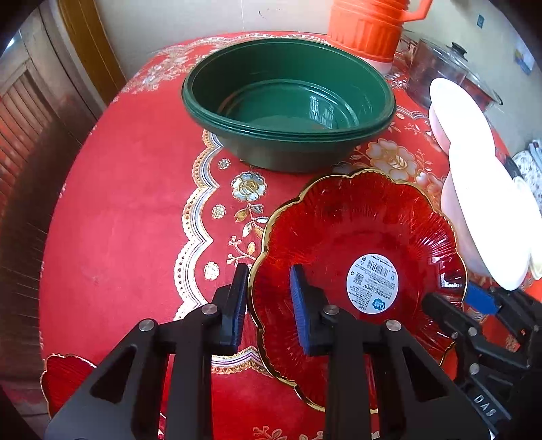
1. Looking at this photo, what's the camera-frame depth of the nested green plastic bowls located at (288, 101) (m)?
0.204 m.
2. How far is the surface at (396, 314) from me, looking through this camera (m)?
0.118 m.
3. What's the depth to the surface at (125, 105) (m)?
0.229 m.
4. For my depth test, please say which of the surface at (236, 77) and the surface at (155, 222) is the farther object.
The surface at (236, 77).
